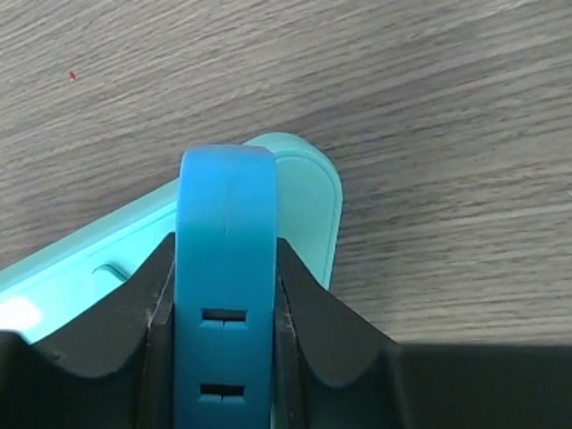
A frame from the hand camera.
Question: i need the depth for the spot at pixel (240,163)
(in millimetres)
Answer: 108

Question: So how far away from us is the spot at pixel (528,14) in this picture in millimetres?
Answer: 159

Question: So how far away from us is the spot at pixel (448,320) in this picture in millimetres?
Answer: 177

Question: Which lies at a shorter distance from the camera: the spot at pixel (354,249) or the spot at pixel (314,225)?
Answer: spot at pixel (314,225)

Question: From where this photo was taken, how far away is the spot at pixel (394,31) in millimetres?
Answer: 175

Question: Where along the depth axis is the spot at pixel (478,46), counting from the camera in millimetres?
Answer: 165

